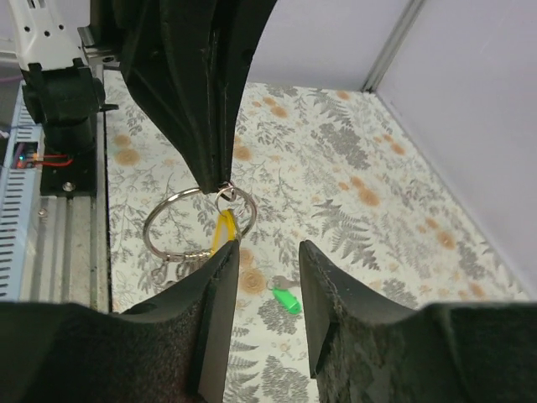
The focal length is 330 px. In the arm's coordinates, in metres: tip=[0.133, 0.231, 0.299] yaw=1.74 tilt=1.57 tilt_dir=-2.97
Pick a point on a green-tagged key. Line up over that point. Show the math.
Green-tagged key: at (286, 298)
Spot straight below the gripper: (199, 383)
Error right in the image ≈ 0.104 m
Error up in the image ≈ 0.114 m
Image right, in the arm's axes = (cos(yaw), sin(yaw)) = (cos(1.74), sin(1.74)) = (-0.168, 0.986)
Image up, in the arm's axes = (-sin(yaw), cos(yaw)) = (-0.986, -0.168)
Move = error right × image right + error up × image up = 0.104 × (-0.168, 0.986) + 0.114 × (-0.986, -0.168) = (-0.130, 0.083) m
New position = tip + move = (0.133, 0.231) + (-0.130, 0.083) = (0.003, 0.314) m
Distance to move = √((-0.130)² + 0.083²) = 0.154 m
Lined up already (within 0.02 m)? 0.154 ≥ 0.02, so no
